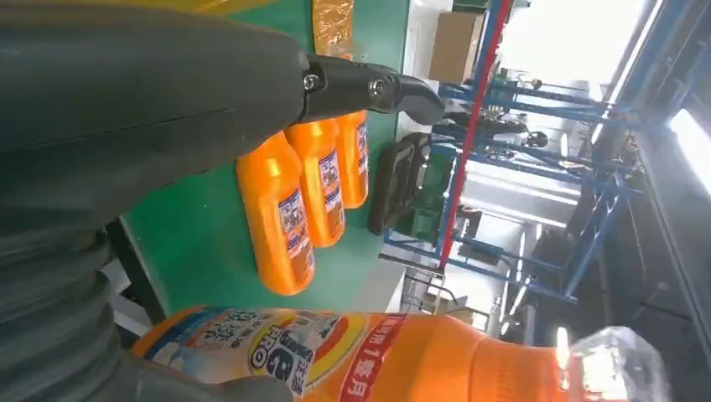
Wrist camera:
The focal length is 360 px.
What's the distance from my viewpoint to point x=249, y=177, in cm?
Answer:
39.9 centimeters.
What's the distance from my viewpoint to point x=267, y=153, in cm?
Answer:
39.2 centimeters.
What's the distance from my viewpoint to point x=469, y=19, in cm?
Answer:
107.0 centimeters.
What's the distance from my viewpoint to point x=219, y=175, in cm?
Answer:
40.4 centimeters.
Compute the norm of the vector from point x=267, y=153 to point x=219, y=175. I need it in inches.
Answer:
2.5 inches.
